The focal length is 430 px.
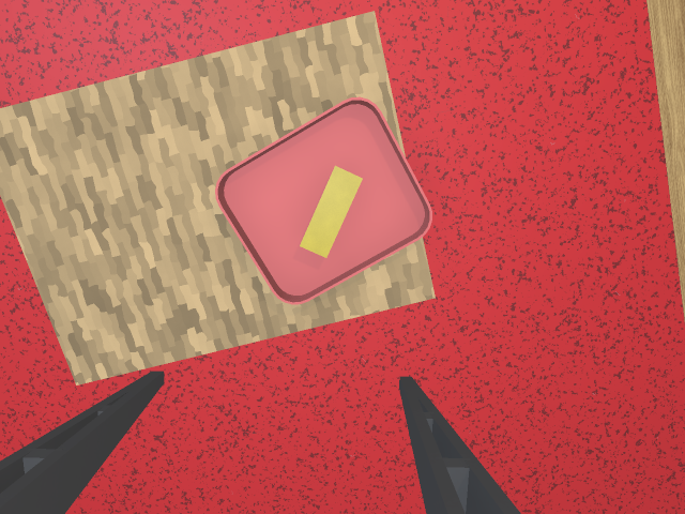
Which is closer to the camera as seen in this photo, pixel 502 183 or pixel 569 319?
pixel 502 183

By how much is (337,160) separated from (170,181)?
0.553 feet

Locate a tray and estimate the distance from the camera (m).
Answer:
(295,186), 0.428 m

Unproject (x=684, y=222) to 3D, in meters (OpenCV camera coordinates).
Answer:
(0.877, -0.089, 1.095)

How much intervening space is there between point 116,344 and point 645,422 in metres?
0.601

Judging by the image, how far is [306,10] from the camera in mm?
401

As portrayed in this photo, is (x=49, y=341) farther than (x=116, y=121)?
Yes

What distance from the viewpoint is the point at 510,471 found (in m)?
0.500

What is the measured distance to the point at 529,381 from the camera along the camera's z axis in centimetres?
47.9

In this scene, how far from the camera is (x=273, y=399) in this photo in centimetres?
47.5

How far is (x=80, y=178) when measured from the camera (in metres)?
0.425

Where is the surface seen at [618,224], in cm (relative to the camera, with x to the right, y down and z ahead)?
(28.8, -3.4, 44.7)

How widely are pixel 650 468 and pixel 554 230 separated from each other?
0.316 meters

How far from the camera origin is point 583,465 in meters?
0.500

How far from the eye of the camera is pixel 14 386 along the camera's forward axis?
46.5 cm

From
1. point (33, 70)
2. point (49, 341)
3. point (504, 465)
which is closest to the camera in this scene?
point (33, 70)

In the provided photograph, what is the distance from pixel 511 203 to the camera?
1.444ft

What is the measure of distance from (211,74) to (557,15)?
33.5 cm

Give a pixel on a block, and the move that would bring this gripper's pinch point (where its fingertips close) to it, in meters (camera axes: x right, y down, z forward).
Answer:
(331,211), offset (0.010, -0.086, 0.263)
